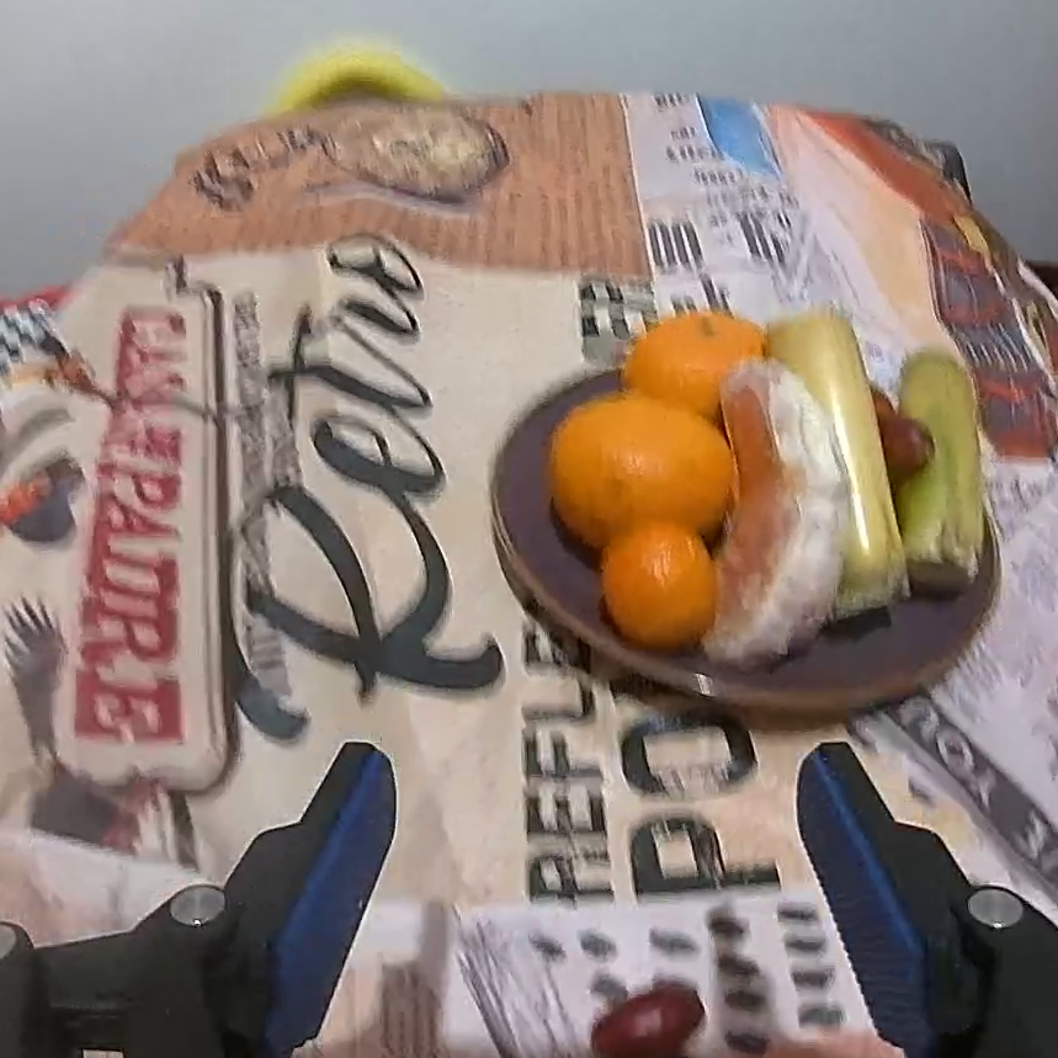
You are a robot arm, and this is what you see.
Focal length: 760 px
Does the width of the tiny orange fruit at (657,575) exceed 70 mm?
nope
is the dark round plate at (868,659) left or right of the tiny orange fruit at (657,575) in this picture?
right
